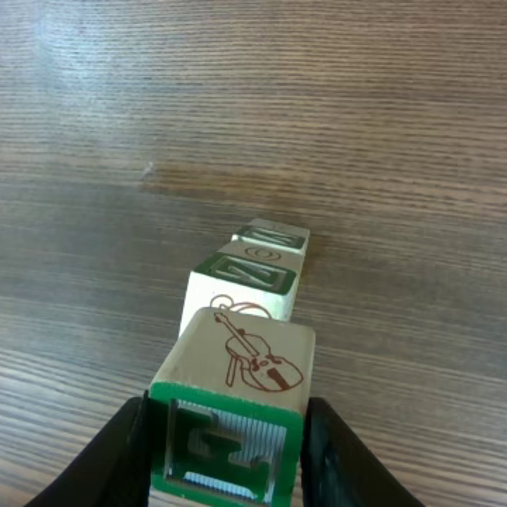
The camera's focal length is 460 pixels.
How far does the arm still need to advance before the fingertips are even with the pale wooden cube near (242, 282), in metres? Close to 0.051 metres.
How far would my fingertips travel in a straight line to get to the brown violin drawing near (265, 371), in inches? approx 0.5 inches
